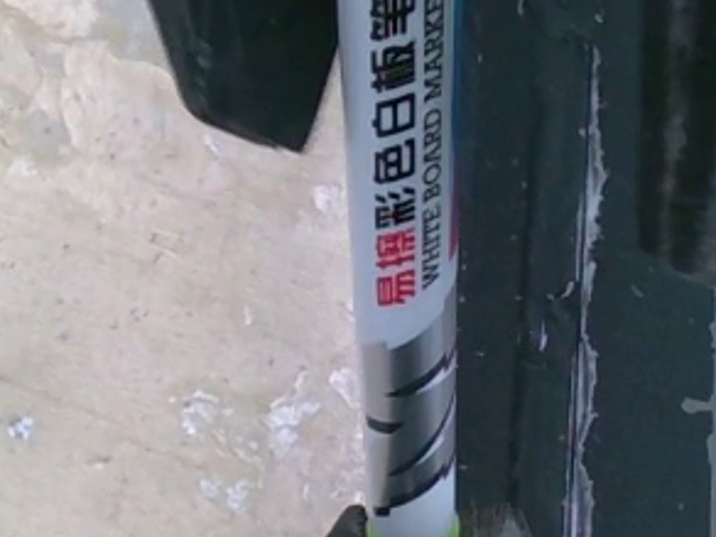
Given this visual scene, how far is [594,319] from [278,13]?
264 millimetres

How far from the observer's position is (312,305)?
31.4 centimetres

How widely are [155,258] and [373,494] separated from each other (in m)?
0.200

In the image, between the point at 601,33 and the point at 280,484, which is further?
the point at 601,33

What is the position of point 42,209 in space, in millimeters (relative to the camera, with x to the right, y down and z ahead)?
(-84, -15, 300)

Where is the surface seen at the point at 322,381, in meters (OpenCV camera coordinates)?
(-0.009, 0.033, 0.308)

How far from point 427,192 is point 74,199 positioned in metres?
0.223

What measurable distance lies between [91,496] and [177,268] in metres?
0.067

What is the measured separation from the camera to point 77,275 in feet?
0.976

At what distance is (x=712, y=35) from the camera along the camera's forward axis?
0.234 feet

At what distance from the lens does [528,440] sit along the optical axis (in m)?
0.316

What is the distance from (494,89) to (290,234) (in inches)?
3.39

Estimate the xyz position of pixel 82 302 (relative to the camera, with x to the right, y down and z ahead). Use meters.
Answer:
(-0.073, 0.010, 0.296)

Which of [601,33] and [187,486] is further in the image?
[601,33]

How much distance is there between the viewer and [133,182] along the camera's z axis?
1.014 ft

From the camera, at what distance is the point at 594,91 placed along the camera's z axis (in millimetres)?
355

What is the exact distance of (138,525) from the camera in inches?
11.15

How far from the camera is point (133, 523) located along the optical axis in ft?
0.930

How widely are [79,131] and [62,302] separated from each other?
49 millimetres

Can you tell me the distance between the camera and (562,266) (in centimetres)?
33.5
